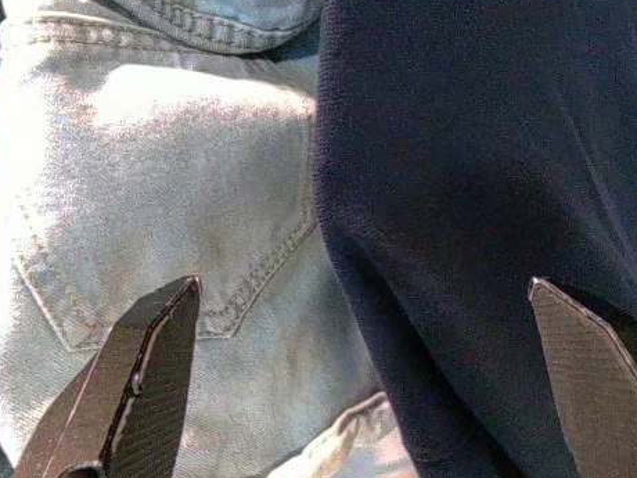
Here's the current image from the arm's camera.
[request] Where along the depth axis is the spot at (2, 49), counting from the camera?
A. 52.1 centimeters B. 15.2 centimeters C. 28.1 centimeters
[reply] B
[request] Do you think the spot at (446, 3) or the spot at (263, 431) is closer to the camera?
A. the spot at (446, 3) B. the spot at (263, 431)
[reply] A
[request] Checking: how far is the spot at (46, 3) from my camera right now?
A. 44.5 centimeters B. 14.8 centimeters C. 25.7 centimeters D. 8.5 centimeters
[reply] B
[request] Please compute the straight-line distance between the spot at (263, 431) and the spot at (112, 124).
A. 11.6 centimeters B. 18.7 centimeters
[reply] A
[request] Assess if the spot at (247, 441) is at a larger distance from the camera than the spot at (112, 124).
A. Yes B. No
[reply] A
